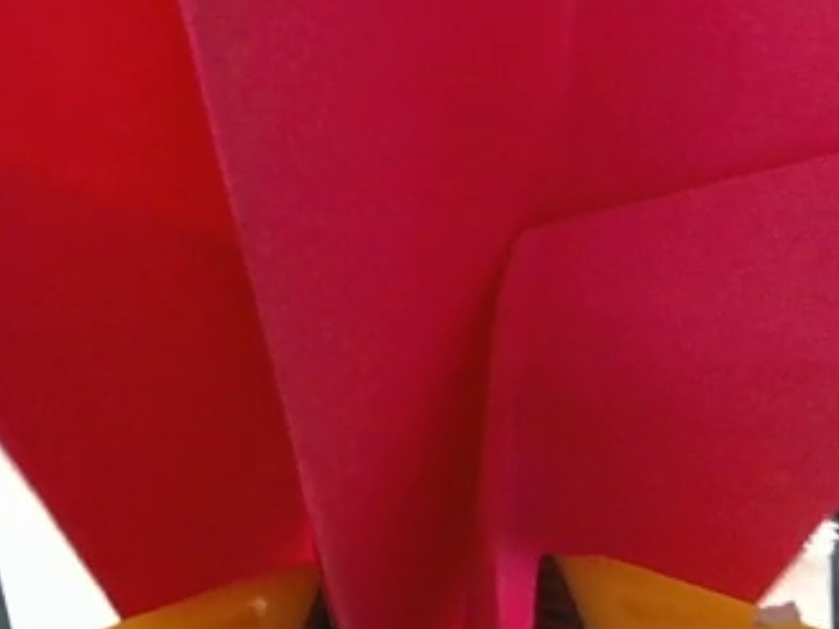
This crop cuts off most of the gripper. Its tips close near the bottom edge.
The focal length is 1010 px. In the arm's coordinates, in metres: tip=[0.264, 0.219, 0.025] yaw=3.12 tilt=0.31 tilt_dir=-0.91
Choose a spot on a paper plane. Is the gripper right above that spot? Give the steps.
Paper plane: at (446, 75)
Where the gripper would land: (441, 611)
Offset right in the picture ≈ 0.003 m
Offset up in the picture ≈ 0.050 m
Picture right, in the arm's axes = (cos(yaw), sin(yaw)) = (cos(3.12), sin(3.12)) = (-1.000, 0.022)
Picture up, in the arm's axes = (-sin(yaw), cos(yaw)) = (-0.022, -1.000)
Move = offset right * picture right + offset up * picture up = 0.003 * (-1.000, 0.022) + 0.050 * (-0.022, -1.000) = (-0.004, -0.050) m
Target = tip + move = (0.264, 0.219) + (-0.004, -0.050) = (0.260, 0.169) m
Distance to move = sqrt((-0.004)^2 + (-0.050)^2) = 0.050 m
Lined up (within 0.02 m)? 0.050 >= 0.02, so no
